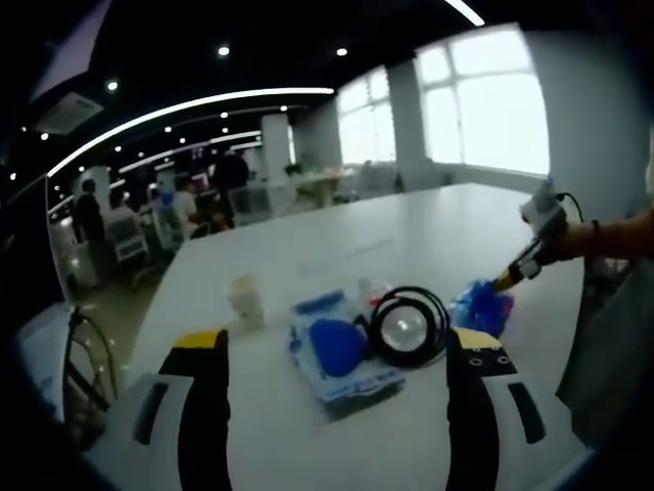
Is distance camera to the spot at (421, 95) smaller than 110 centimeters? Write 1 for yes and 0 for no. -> 0
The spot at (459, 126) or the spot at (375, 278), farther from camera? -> That's the spot at (459, 126).
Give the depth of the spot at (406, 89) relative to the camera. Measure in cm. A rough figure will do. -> Approximately 249 centimeters.
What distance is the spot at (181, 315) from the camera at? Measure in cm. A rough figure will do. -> 36 centimeters from the camera.
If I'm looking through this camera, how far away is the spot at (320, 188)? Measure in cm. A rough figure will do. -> Depth: 353 centimeters.
